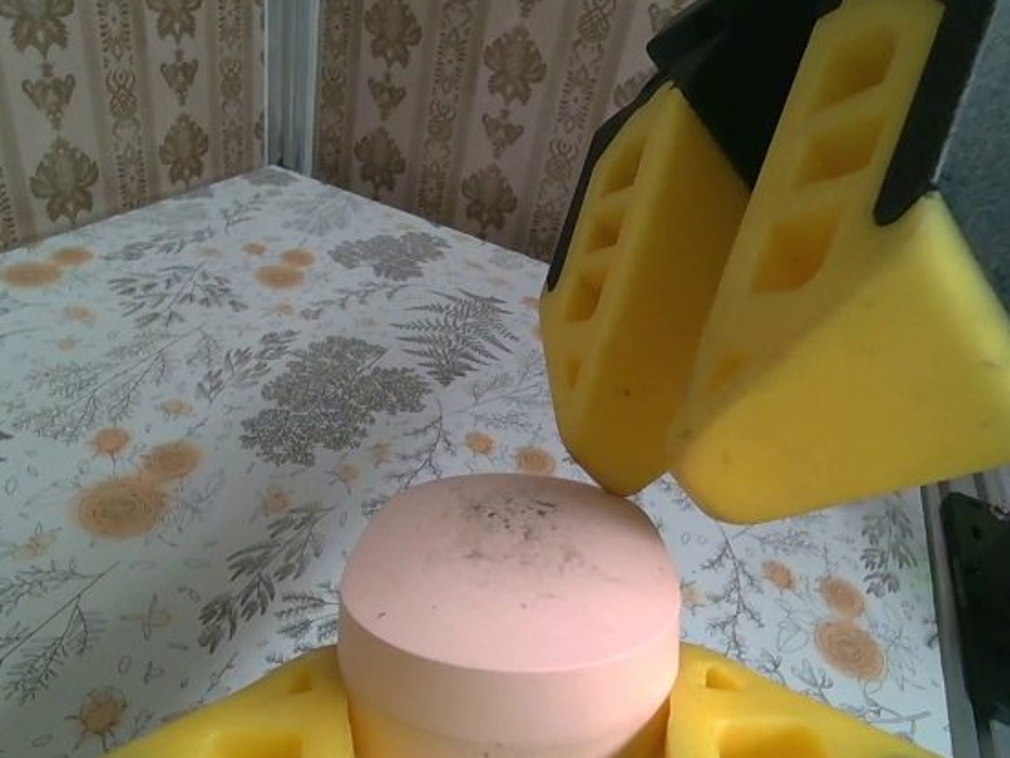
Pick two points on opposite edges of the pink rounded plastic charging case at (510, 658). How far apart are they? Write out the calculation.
Actual size ≈ 3.5 cm
Edge pixels: (338, 648), (677, 668)
Size in the image = √((677 - 338)² + (668 - 648)²) = 340 px
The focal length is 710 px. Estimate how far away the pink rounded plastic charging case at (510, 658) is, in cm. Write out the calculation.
Distance = focal length · actual size / size in the image = 710 · 3.5 / 340 = 7.3 cm
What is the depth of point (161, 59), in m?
0.656
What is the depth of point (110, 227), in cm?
61.2
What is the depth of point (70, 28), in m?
0.566
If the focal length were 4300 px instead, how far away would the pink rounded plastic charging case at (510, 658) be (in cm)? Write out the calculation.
Distance = focal length · actual size / size in the image = 4300 · 3.5 / 340 = 44.3 cm
